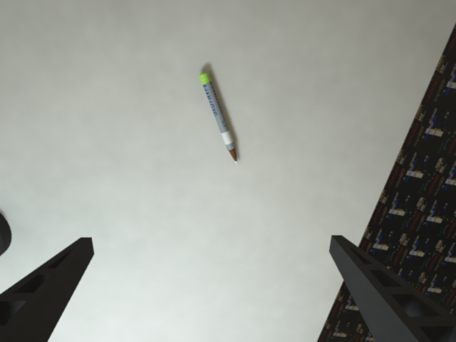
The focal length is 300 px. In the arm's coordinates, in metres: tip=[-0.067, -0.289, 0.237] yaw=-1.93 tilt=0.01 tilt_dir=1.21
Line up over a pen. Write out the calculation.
Pen: at (218, 114)
Going straight down, the gripper lands at: (216, 132)
Error right in the picture ≈ 0.002 m
Error up in the picture ≈ 0.022 m
Picture right, in the arm's axes = (cos(yaw), sin(yaw)) = (cos(-1.93), sin(-1.93)) = (-0.352, -0.936)
Picture up, in the arm's axes = (-sin(yaw), cos(yaw)) = (0.936, -0.352)
Move = error right · picture right + error up · picture up = 0.002 · (-0.352, -0.936) + 0.022 · (0.936, -0.352) = (0.020, -0.010) m
Goal = tip + move = (-0.067, -0.289) + (0.020, -0.010) = (-0.047, -0.299) m
Length of the move = √(0.020² + (-0.010)²) = 0.022 m
Lined up before moving (within 0.02 m)? 0.022 ≥ 0.02, so no
